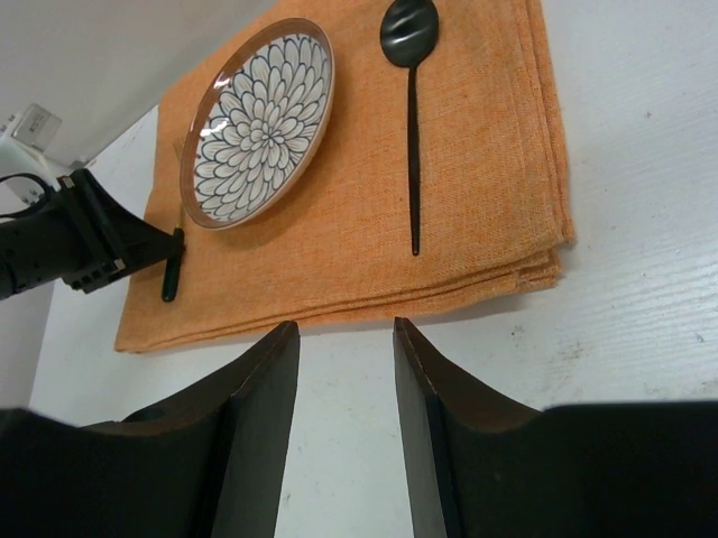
Q: Quick one: depth of the spoon at 413,135? Answer in inches.
A: about 12.2 in
Q: farther from camera: the plate at 260,118 than the spot at 521,309? Reply YES or NO.
A: YES
Q: I'd like the distance from the camera to the spot at 374,487. Answer in inches.
A: about 10.7 in
Q: How far from the camera would you say the spot at 629,251 is? Answer in inches.
A: about 8.7 in
Q: quick check: the spot at 469,81 or the spot at 679,337 closer to cam?
A: the spot at 679,337
Q: From the viewpoint of this shot, is the spot at 673,87 under 4.3 in away? Reply YES or NO.
A: NO
Q: The plate at 260,118 and the spot at 673,87: distance? Answer in inches.
A: about 13.3 in
